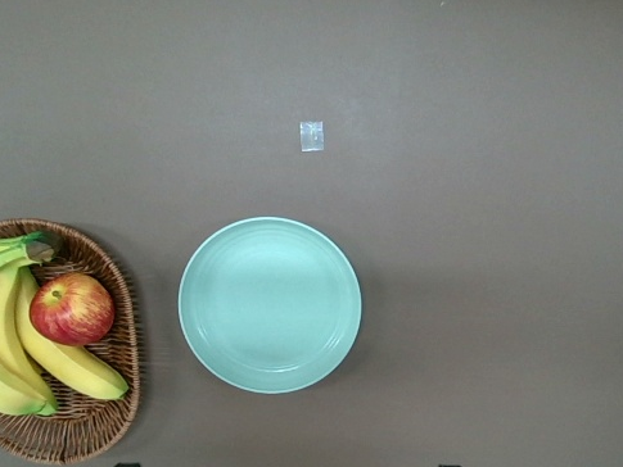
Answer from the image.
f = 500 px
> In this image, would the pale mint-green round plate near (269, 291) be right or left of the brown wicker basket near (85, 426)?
Right
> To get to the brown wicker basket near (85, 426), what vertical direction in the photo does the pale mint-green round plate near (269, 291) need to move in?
Down
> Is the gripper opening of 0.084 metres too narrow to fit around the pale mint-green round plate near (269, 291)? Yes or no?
Yes
